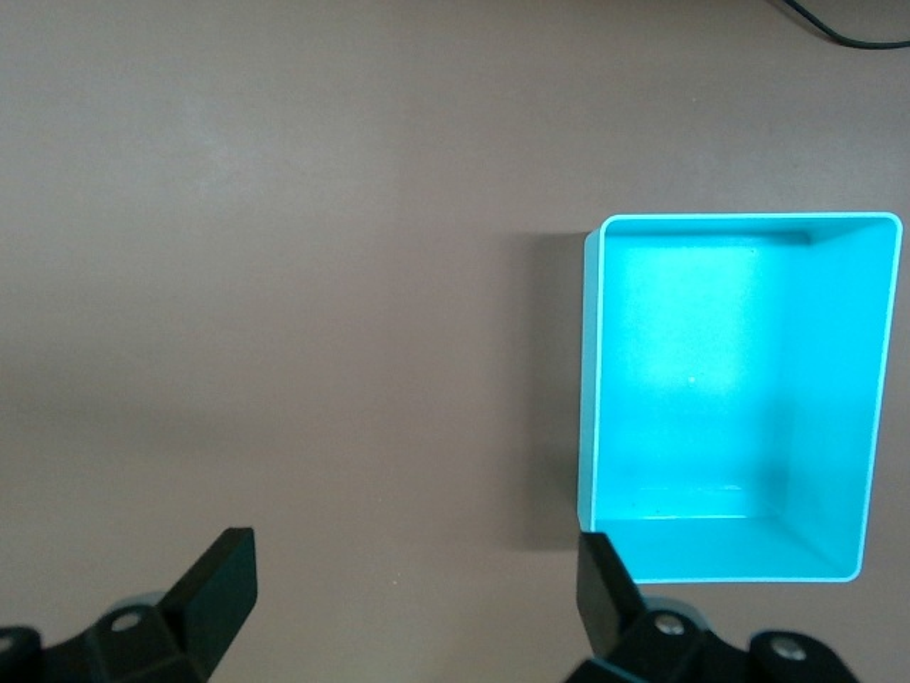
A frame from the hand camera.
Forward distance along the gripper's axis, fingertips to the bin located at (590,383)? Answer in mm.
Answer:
329 millimetres
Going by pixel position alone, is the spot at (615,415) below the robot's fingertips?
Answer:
No
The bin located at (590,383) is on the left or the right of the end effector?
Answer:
Right
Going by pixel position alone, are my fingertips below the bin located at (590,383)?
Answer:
Yes
